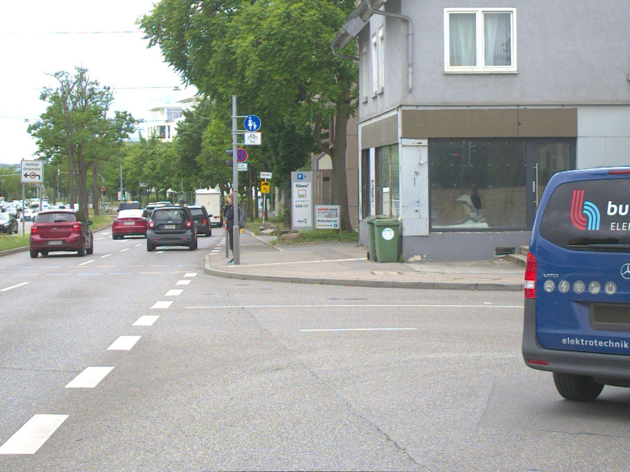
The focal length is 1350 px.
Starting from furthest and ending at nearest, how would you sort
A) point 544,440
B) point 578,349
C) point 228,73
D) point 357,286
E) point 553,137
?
point 228,73 → point 553,137 → point 357,286 → point 578,349 → point 544,440

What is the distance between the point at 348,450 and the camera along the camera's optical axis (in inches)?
333

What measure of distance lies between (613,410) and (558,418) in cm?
72

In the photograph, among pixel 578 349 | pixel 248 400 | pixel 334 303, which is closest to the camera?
pixel 578 349

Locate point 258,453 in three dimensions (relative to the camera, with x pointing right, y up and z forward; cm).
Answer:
(-35, -135, 845)

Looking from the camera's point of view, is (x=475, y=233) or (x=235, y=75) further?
(x=235, y=75)

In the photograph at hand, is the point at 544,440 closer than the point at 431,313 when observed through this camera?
Yes

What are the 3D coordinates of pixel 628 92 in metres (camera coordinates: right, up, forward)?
(7.28, 3.31, 31.38)

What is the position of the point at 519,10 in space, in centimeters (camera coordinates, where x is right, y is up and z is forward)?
(472, 517, 3118)

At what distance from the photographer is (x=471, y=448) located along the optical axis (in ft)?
28.4

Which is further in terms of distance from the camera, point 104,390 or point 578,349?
point 104,390

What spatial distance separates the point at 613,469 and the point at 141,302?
14.4 m

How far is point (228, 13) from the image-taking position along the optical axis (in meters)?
48.0

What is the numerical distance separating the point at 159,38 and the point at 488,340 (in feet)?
120

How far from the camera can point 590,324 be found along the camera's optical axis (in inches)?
379

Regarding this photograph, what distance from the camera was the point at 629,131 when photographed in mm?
31333

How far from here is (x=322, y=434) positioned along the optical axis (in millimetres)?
9158

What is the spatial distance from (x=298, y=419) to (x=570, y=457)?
2.15 m

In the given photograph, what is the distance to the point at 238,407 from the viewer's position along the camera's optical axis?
404 inches

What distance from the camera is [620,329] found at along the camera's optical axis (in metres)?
9.55

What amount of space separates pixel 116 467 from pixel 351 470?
1374 mm

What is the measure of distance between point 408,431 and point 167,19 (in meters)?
42.2

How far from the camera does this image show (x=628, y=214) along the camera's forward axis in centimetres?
951
